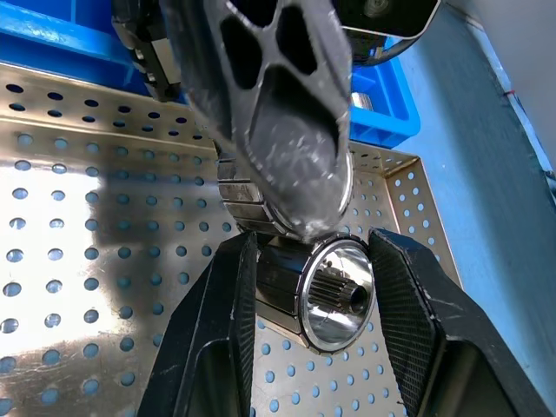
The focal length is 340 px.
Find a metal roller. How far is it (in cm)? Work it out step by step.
Pixel: (315, 288)
Opposite edges: (312, 244), (318, 352)
Size in the image = √((318 - 312)² + (352 - 244)²) = 108 px
Actual size ≈ 2.9 cm
Distance = focal length · actual size / size in the image = 340 · 2.9 / 108 = 9.1 cm
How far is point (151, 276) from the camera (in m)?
0.176
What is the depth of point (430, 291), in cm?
6.7
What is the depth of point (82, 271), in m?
0.159
